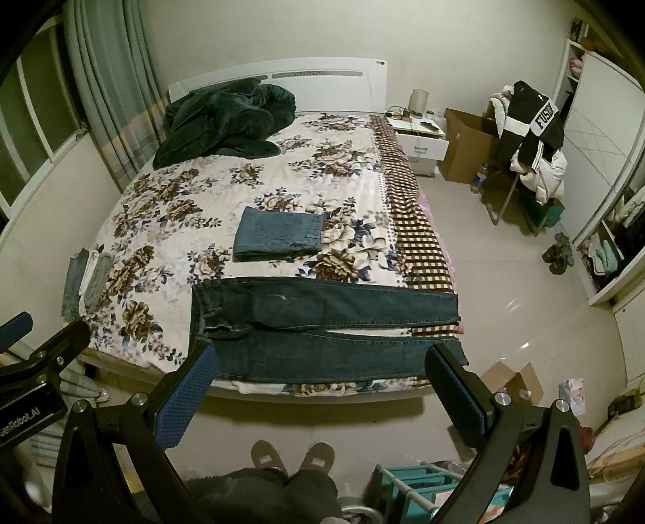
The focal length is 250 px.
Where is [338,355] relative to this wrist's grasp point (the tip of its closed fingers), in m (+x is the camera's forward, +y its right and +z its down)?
(0.565, 0.048, 0.206)

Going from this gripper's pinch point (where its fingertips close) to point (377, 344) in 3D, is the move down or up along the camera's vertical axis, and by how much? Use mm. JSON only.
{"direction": "down", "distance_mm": 180}

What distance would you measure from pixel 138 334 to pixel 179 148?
114.6 cm

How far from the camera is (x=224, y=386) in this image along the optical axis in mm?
668

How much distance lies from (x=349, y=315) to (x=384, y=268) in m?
0.207

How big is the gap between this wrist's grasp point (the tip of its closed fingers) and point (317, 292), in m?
0.649

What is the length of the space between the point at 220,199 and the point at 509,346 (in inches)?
71.18

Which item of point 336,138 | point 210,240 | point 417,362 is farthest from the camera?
point 336,138

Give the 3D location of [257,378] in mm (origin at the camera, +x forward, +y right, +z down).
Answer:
(663, -188, 310)

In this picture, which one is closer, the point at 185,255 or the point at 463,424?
the point at 463,424

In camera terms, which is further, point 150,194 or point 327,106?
point 327,106

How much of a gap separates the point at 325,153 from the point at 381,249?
71.7cm

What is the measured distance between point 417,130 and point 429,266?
1.324m

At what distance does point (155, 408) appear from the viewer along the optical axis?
68mm

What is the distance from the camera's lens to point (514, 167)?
1.197 meters

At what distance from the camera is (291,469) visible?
831 millimetres

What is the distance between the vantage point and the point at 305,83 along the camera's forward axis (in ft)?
4.913

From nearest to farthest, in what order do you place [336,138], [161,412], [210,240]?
[161,412] < [210,240] < [336,138]

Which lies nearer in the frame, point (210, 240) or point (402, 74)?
point (210, 240)

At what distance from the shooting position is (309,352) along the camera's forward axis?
699 millimetres

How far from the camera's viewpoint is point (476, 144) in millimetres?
1516

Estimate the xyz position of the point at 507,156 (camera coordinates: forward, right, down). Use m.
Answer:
(1.248, 1.329, -0.835)

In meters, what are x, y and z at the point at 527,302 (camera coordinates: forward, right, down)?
(1.295, 1.468, 0.212)

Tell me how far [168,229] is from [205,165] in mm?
512

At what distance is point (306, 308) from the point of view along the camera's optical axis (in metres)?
0.755

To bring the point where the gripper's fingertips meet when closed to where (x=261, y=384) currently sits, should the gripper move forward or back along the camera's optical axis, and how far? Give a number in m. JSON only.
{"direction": "forward", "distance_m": 0.535}

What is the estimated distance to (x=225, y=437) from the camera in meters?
0.898
